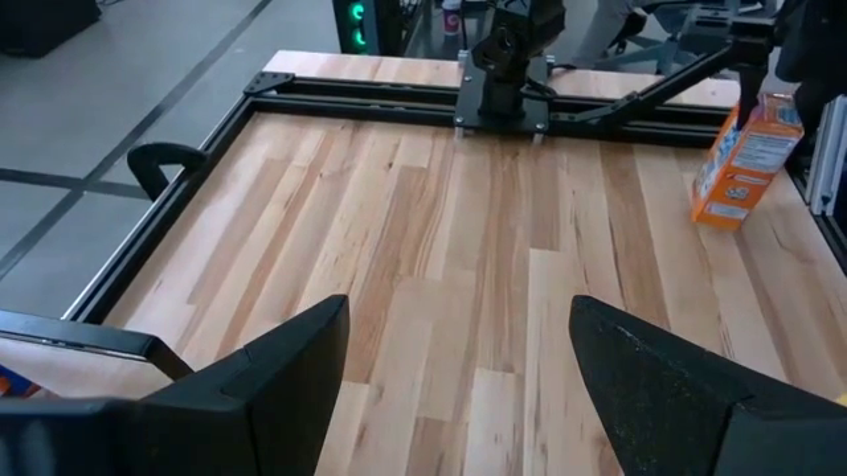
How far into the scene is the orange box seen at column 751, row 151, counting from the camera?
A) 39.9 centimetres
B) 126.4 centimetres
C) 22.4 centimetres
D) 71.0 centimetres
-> A
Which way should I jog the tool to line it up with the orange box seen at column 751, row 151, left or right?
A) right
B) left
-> A
